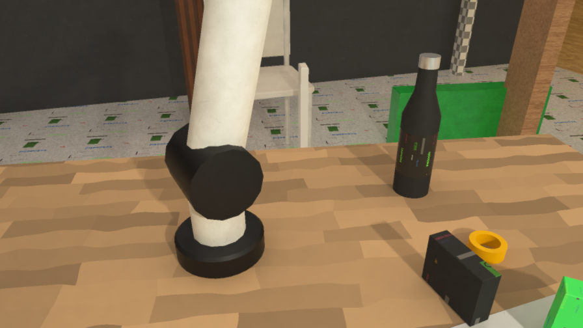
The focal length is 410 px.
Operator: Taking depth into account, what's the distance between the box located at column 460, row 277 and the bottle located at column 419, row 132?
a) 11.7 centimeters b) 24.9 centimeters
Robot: b
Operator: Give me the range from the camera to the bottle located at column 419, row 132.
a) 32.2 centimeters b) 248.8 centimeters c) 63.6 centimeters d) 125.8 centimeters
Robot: c
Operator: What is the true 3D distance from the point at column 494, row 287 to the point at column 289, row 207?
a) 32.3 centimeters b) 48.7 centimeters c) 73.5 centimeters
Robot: a
